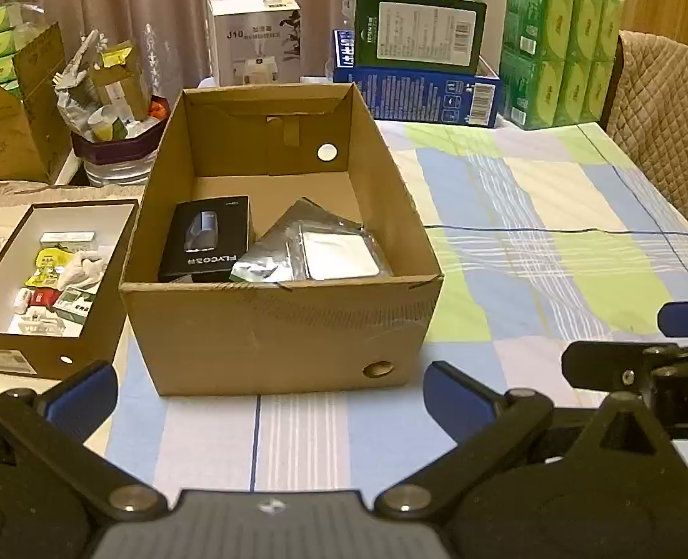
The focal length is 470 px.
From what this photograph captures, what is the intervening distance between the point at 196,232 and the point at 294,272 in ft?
0.389

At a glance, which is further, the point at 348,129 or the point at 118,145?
the point at 118,145

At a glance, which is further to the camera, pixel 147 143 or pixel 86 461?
pixel 147 143

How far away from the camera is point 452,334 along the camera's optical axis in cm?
43.7

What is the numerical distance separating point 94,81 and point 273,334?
1.094 m

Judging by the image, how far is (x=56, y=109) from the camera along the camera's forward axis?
1.096 m

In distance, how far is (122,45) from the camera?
108.9 centimetres

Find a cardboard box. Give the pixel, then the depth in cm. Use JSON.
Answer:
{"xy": [284, 318], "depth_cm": 30.4}

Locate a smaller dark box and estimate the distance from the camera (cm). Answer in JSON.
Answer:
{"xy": [34, 349], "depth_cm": 57.3}

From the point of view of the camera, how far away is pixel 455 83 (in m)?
0.687

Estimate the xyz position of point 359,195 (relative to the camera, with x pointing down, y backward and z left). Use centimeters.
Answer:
(-10.0, -54.8, -1.9)

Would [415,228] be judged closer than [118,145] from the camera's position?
Yes

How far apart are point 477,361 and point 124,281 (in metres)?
0.307

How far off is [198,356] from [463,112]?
60.6 cm

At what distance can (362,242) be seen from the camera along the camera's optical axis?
0.391 m

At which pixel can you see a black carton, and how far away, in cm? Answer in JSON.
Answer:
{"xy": [206, 241], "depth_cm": 41.3}

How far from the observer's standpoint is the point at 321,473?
329 millimetres

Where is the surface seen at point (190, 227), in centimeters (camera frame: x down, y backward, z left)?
(-5.1, -43.4, 14.9)

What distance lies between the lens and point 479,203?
0.588m

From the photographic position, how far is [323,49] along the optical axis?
5.208 ft
